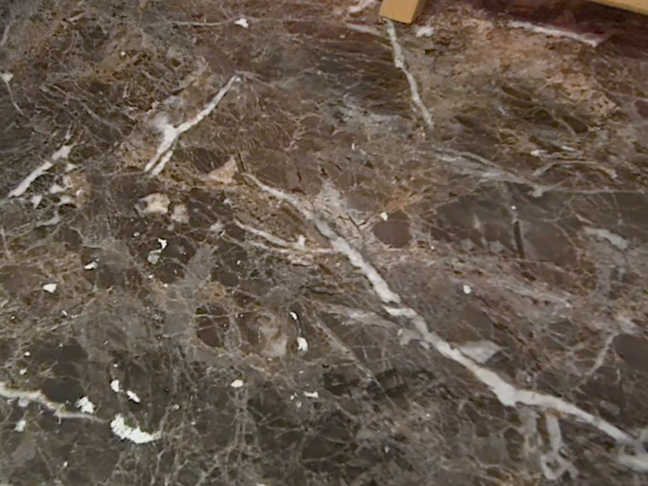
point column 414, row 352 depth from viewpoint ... 0.221 meters
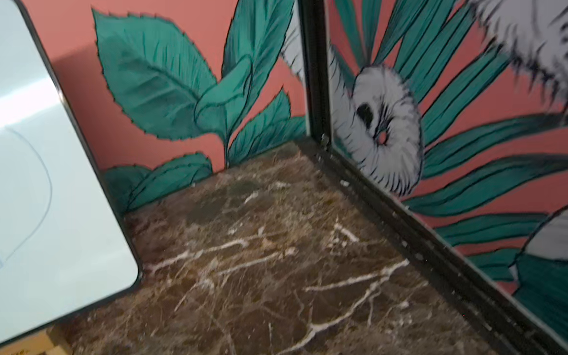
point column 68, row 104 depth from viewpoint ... 0.306 meters
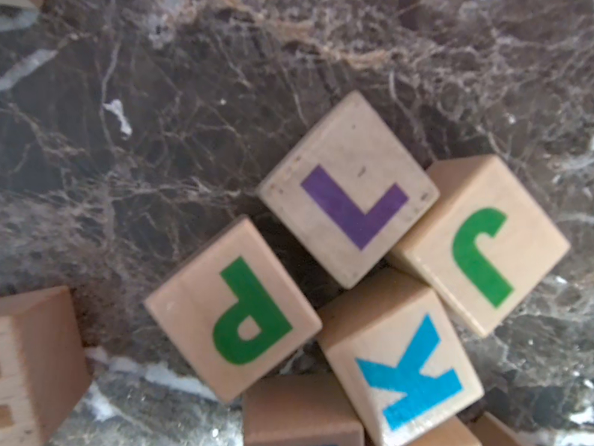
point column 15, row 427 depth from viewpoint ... 0.084 meters
